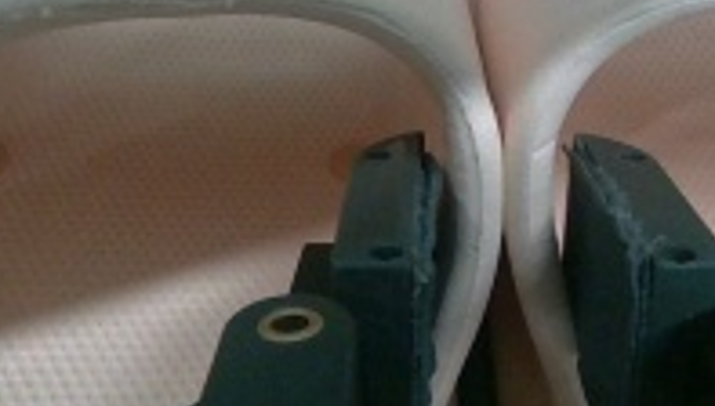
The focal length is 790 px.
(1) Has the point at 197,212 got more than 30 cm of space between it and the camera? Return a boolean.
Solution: False
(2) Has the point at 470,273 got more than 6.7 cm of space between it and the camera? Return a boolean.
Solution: True
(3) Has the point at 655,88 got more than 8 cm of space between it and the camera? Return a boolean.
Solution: True
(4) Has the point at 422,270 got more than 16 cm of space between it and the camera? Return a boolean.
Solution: False
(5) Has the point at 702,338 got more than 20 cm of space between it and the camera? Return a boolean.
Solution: False
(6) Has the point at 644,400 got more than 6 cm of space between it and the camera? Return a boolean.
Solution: True
